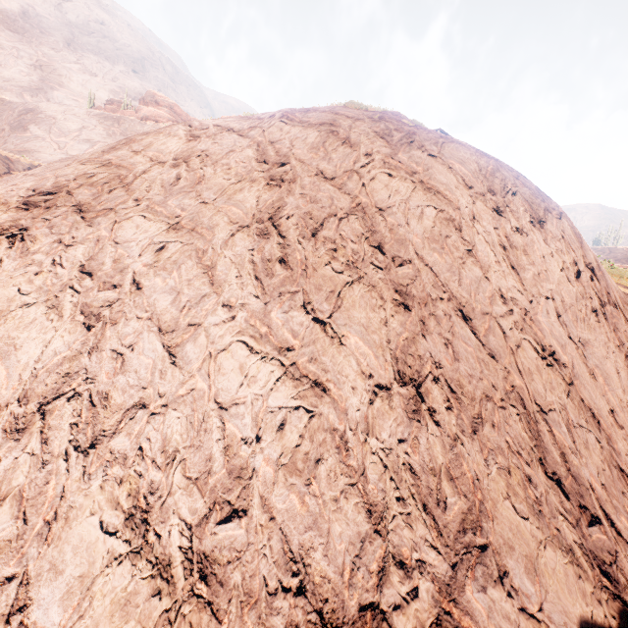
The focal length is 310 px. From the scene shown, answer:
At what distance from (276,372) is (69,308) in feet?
9.59

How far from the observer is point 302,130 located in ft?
24.3

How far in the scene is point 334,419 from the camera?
3.69 meters

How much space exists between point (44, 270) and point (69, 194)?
2.32 m

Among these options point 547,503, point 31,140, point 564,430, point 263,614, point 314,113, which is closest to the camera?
point 263,614

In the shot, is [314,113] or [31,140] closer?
[314,113]

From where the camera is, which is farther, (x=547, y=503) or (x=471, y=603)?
(x=547, y=503)

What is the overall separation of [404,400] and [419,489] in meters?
0.97

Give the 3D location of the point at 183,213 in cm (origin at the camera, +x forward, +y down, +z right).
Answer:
(566, -181, -235)

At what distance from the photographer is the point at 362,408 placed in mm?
3820

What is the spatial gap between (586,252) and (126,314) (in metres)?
8.11

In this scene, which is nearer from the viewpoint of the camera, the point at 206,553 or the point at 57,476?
the point at 206,553

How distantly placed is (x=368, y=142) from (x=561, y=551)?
23.8 ft

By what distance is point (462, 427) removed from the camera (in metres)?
3.91

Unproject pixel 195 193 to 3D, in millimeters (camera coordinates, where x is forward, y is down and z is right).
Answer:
(6098, -2334, -2296)

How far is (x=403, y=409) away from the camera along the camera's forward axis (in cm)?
389

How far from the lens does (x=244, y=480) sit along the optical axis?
3.19 meters

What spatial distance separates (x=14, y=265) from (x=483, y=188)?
7994mm

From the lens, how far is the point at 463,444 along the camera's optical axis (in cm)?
380

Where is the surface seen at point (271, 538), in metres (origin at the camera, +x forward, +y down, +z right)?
(2.95, 2.11, -0.40)

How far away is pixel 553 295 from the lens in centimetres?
541

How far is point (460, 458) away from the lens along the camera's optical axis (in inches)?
146

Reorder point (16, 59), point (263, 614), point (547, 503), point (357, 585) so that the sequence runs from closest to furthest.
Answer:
point (263, 614)
point (357, 585)
point (547, 503)
point (16, 59)
